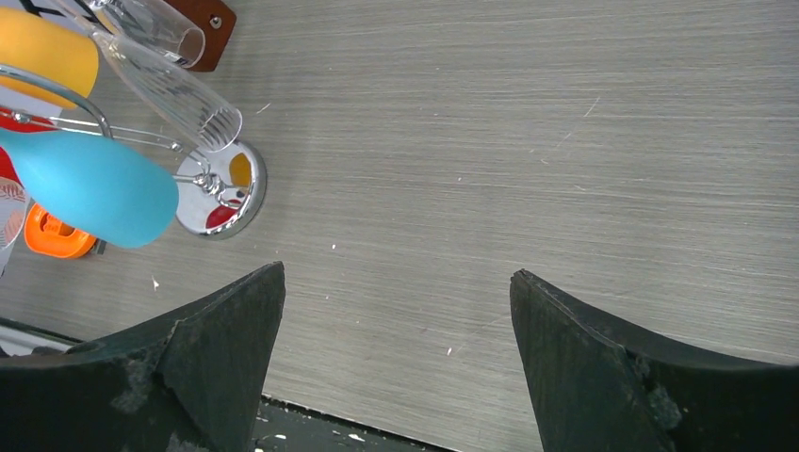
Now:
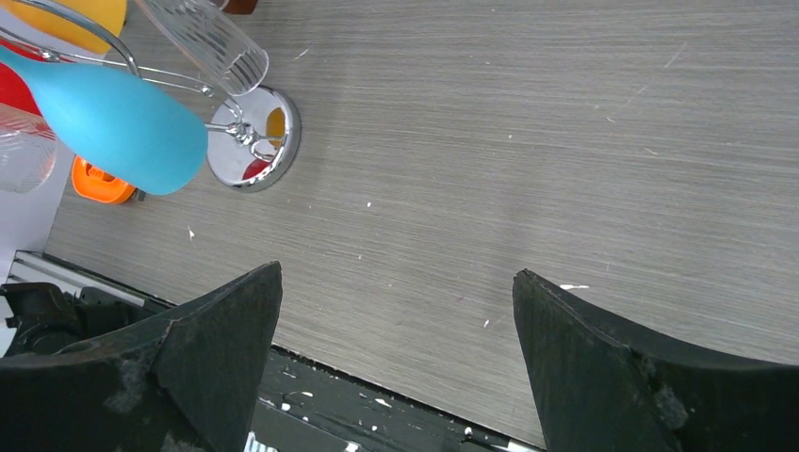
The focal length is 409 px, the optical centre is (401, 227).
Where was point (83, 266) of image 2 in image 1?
[34, 325]
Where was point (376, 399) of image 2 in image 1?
[349, 435]
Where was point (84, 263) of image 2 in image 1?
[35, 321]
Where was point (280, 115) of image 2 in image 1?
[246, 165]
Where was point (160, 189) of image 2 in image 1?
[133, 243]
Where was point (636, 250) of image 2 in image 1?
[575, 275]
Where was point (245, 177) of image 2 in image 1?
[211, 225]
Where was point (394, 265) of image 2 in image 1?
[360, 302]
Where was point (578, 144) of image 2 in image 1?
[519, 184]
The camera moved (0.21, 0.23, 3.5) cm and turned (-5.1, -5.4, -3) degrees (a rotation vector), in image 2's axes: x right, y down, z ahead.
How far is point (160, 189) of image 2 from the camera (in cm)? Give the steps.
Same point in image 1: (133, 243)
Lens distortion: small
Corrected for the turn = (133, 243) rotated by (5.1, 5.4, 3) degrees = (185, 194)
Parallax in x = 185 - 160 = 25 px
Pixels from centre = 185 - 401 = -216 px
Depth = (focal length * move right - pixels from centre * move ahead) / parallax = (409 * 0.21 - (-216) * 3.5) / 25 = (85.89 - (-756)) / 25 = 841.89 / 25 = 33.7 cm
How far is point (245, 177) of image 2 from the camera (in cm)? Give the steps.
Same point in image 1: (211, 225)
Lens distortion: small
Corrected for the turn = (211, 225) rotated by (5.1, 5.4, 3) degrees = (256, 181)
Parallax in x = 256 - 245 = 11 px
Pixels from centre = 256 - 401 = -145 px
Depth = (focal length * move right - pixels from centre * move ahead) / parallax = (409 * 0.21 - (-145) * 3.5) / 11 = (85.89 - (-507.5)) / 11 = 593.39 / 11 = 53.9 cm
